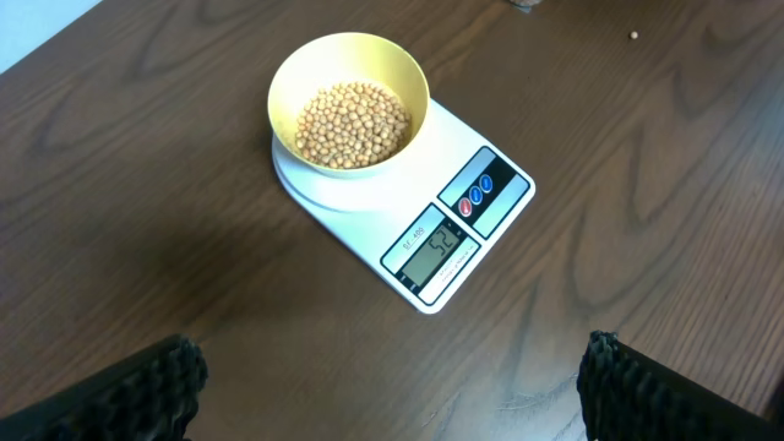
Q1. How far back from the lens is the bowl at [349, 55]?
[a] 61.5 centimetres
[b] 32.1 centimetres
A1. b

Q2. Q: lateral offset of the bowl at [349, 55] from the end effector's fingertips.
[a] 3.7 centimetres to the left
[b] 3.7 centimetres to the right
A2. a

Q3. With respect to the gripper, is the scale at [420, 218] located on the left or on the right?
[a] left
[b] right
A3. b

Q4. How far is it, along the gripper's heading, from the fingertips to the scale at [420, 218]?
[a] 22.4 centimetres
[b] 11.2 centimetres
[c] 45.1 centimetres
A4. a

